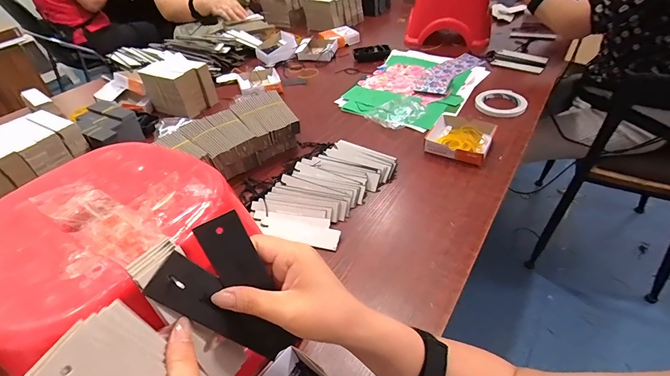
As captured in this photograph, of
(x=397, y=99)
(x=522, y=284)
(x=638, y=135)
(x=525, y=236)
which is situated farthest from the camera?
(x=525, y=236)

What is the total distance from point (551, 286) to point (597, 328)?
0.634ft

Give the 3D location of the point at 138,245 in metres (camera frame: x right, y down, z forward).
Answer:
(-0.138, 0.041, 0.242)

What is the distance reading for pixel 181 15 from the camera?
1.294 metres

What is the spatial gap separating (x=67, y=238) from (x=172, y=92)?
627 millimetres

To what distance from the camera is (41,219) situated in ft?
0.925

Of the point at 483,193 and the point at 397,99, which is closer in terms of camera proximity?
the point at 483,193

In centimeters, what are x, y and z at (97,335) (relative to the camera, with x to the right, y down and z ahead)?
(-12.4, 7.7, 17.9)

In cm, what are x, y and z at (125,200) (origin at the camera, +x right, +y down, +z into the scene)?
(-17.8, 1.0, 29.2)

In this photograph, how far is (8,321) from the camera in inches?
8.19

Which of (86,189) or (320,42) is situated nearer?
(86,189)

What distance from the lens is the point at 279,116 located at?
684 millimetres

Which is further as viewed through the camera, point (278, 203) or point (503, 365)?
point (278, 203)

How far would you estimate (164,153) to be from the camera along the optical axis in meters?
0.343

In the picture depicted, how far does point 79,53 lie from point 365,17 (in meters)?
1.647

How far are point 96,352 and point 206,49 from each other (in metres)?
1.000

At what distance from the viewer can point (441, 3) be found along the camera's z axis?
3.342ft

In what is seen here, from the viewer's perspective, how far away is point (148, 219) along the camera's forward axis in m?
0.269

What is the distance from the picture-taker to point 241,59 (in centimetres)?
112.7

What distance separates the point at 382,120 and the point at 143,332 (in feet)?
2.116

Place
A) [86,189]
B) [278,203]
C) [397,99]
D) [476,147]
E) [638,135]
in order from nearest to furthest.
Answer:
[86,189] → [278,203] → [476,147] → [397,99] → [638,135]

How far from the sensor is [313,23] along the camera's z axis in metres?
1.321

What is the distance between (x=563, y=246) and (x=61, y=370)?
5.131ft
